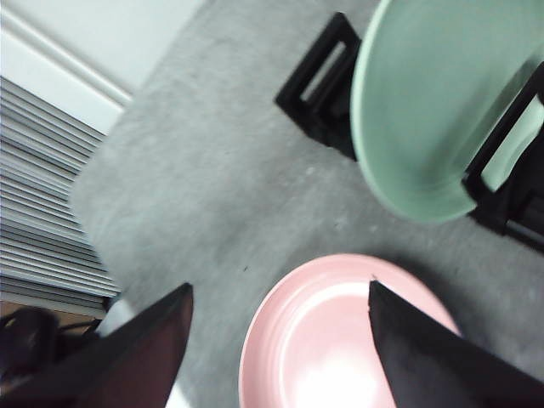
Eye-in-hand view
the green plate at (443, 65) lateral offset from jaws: Right: 11.6 centimetres.
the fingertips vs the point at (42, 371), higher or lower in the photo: Higher.
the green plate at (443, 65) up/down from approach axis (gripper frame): Up: 6.4 centimetres.
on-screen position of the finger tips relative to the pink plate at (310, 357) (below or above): Above.
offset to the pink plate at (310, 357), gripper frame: Right: 2.9 centimetres, down: 19.5 centimetres, forward: 18.0 centimetres.
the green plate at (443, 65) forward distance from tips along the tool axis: 18.5 centimetres.
